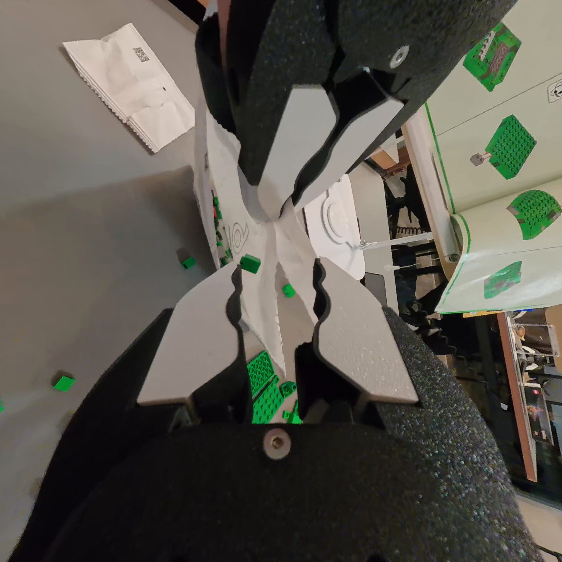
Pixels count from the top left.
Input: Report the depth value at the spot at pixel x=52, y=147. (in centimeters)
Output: Approx. 17.5 cm
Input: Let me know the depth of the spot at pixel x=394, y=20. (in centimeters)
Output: Approx. 5.9 cm
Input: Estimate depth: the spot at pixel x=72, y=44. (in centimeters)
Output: Approx. 18.7 cm
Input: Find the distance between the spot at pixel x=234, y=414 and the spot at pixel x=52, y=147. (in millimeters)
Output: Approx. 270 mm
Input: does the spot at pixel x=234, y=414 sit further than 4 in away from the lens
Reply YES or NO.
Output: YES
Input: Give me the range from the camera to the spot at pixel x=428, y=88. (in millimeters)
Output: Approx. 97 mm
